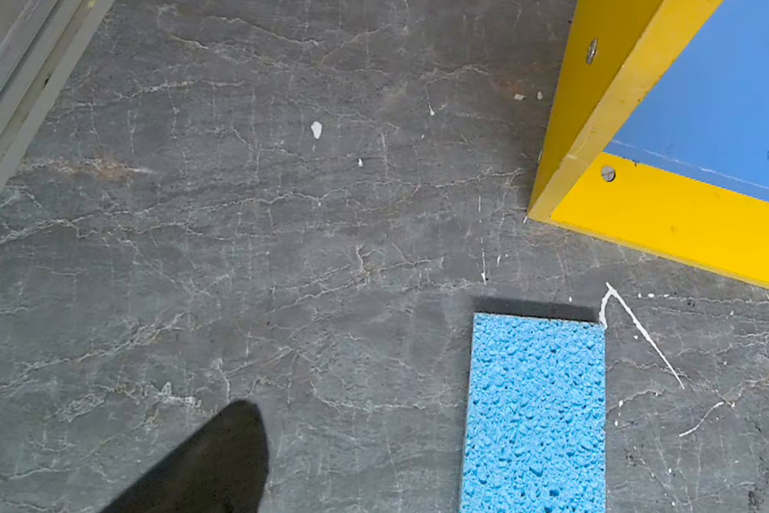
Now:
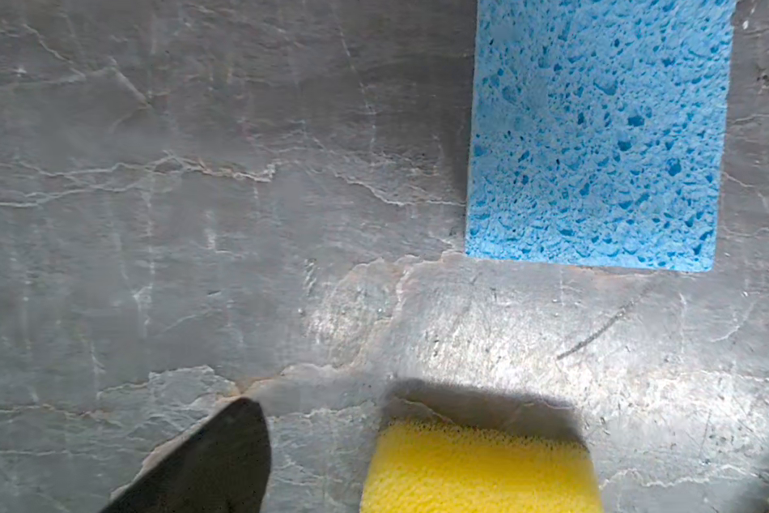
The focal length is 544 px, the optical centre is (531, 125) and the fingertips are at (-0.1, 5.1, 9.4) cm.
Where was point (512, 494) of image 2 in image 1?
out of view
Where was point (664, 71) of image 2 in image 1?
[569, 460]
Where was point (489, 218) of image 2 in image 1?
out of view
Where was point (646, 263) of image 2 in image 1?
out of view
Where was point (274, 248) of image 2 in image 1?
out of view
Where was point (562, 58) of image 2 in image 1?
[512, 455]
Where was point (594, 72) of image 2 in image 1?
[530, 463]
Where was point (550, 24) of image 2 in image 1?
[505, 434]
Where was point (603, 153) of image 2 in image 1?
out of view
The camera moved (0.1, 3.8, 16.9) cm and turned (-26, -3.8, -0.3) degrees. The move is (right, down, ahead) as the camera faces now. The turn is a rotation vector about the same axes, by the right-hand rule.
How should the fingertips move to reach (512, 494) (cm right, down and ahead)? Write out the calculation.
Same point in image 1: out of view, so can't triangulate
Estimated depth ≈ 15.3 cm
Right of the camera ≈ -0.5 cm
Down from the camera ≈ 9.7 cm
From the fingertips = (right, down, depth) - fingertips = (-0.5, 9.7, 15.3) - (-0.1, 5.1, 9.4) = (-0.4, 4.6, 5.9) cm
Between the fingers? no
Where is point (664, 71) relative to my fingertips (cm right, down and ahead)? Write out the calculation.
Same point in image 1: (569, 460)
Lens distortion: small, but non-square pixels can throw off triangulation
Estimated depth ≈ 16.2 cm
Right of the camera = (x - centre x) × depth / focal length = (664 - 531) × 16.2 / 544 = 4.0 cm
Down from the camera = (y - centre y) × depth / focal length = (71 - 125) × 16.2 / 544 = -1.6 cm
From the fingertips = (right, down, depth) - fingertips = (4.0, -1.6, 16.2) - (-0.1, 5.1, 9.4) = (4.1, -6.7, 6.8) cm
Between the fingers? no
